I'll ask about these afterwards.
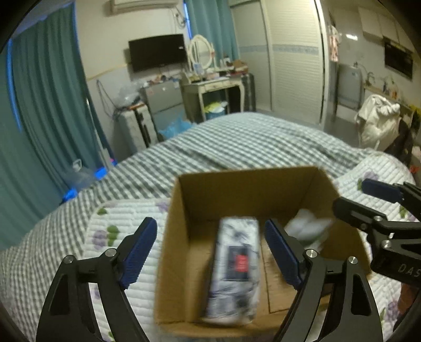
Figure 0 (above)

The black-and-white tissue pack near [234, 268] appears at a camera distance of 0.134 meters.
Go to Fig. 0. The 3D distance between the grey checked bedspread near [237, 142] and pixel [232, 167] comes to 0.112 meters.
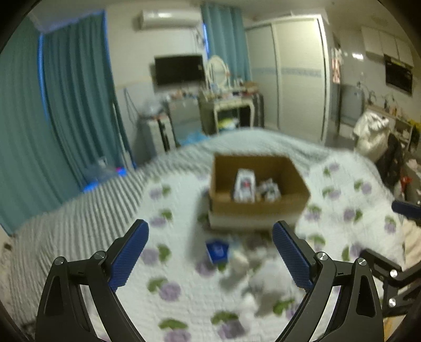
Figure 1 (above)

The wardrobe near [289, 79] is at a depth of 1.887 meters.
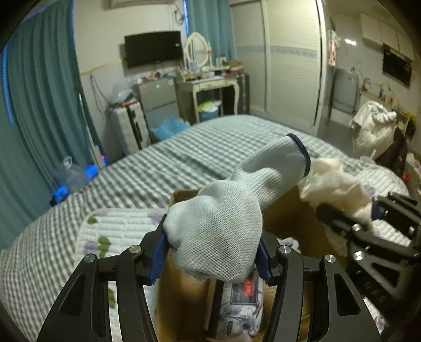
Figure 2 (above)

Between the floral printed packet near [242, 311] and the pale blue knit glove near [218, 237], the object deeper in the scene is the floral printed packet.
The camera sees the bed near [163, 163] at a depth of 0.405 meters.
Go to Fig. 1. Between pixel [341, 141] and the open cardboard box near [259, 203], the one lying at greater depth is pixel [341, 141].
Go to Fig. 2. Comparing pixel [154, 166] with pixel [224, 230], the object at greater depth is pixel [154, 166].
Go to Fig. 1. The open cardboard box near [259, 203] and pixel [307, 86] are 2.336 meters apart.
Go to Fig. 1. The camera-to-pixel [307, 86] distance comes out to 1.720 meters.
